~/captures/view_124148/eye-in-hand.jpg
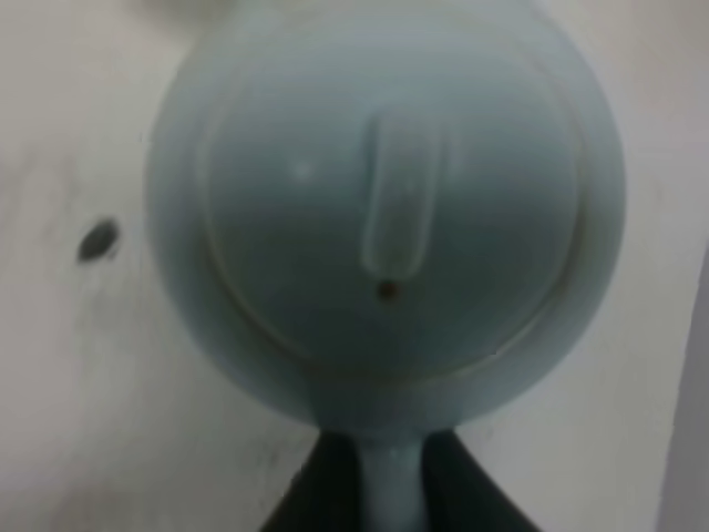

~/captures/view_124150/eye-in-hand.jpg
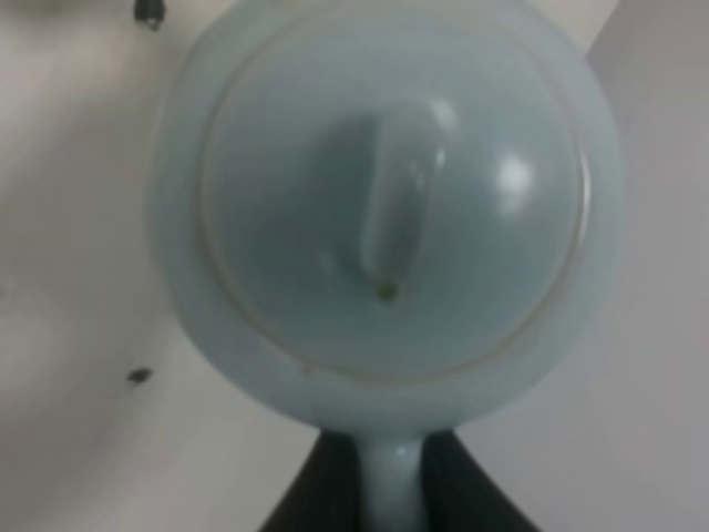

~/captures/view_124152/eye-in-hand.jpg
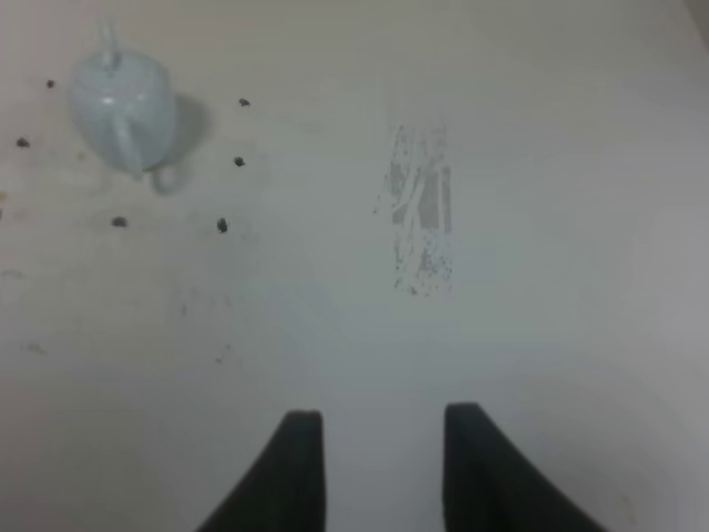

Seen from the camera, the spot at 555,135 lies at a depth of fifty-four centimetres.
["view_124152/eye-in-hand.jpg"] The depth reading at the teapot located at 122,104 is forty-five centimetres.
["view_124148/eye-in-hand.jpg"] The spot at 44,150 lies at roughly sixteen centimetres from the camera.
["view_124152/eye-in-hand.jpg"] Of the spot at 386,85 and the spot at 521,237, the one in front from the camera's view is the spot at 521,237.
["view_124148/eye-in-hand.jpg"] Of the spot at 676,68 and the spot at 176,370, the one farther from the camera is the spot at 676,68.
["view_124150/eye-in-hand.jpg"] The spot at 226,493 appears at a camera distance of thirty-one centimetres.
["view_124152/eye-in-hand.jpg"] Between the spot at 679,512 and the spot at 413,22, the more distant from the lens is the spot at 413,22.
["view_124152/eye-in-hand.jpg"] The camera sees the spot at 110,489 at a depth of ten centimetres.
